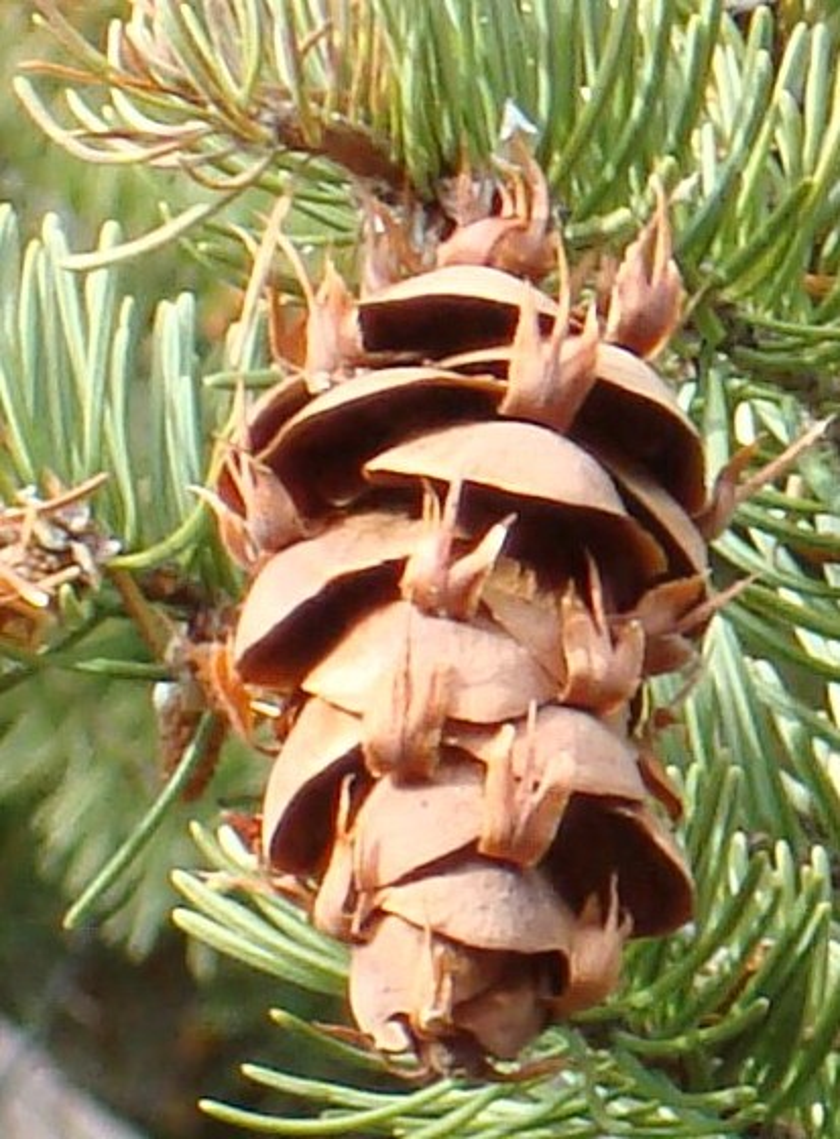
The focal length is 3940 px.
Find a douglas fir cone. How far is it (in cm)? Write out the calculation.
Location: (472, 621)
Opposite edges: (466, 1066), (472, 188)
Size in the image = √((472 - 466)² + (1066 - 188)²) = 878 px
True size ≈ 5.9 cm
Depth = focal length × true size / size in the image = 3940 × 5.9 / 878 = 26.5 cm
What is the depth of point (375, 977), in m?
0.262
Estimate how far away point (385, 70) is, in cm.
29.0
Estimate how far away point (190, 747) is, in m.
0.305
